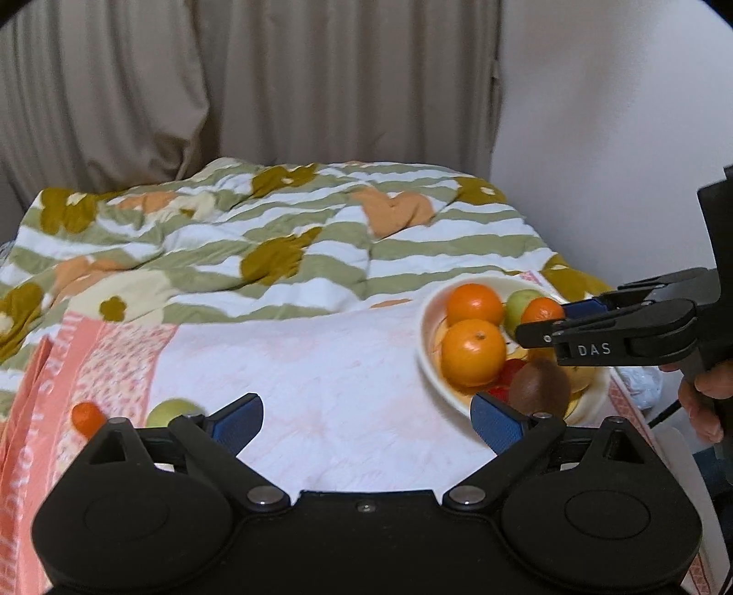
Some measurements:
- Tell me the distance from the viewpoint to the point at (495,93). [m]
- 1.035 m
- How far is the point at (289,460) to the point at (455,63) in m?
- 1.430 m
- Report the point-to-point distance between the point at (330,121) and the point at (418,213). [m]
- 0.637 m
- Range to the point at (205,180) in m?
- 1.014 m
